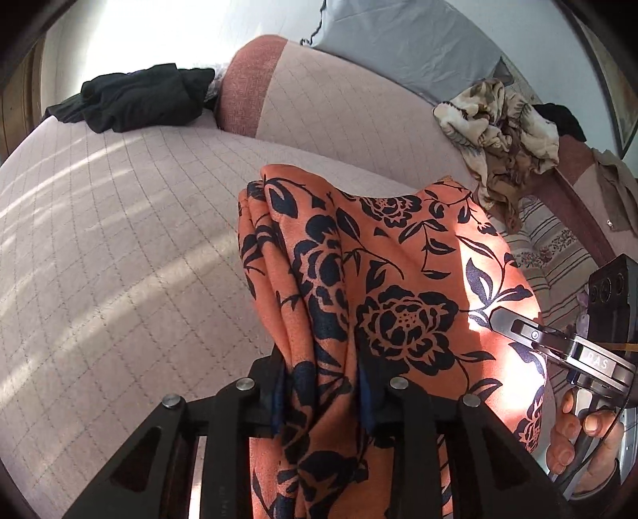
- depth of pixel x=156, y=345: 0.16 metres.
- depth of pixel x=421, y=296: 0.16 metres.
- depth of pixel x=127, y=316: 0.16 metres.
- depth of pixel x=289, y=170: 0.15 metres.
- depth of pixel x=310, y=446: 0.08 metres.
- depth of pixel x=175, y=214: 0.24 metres.
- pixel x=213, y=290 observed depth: 0.21 metres.
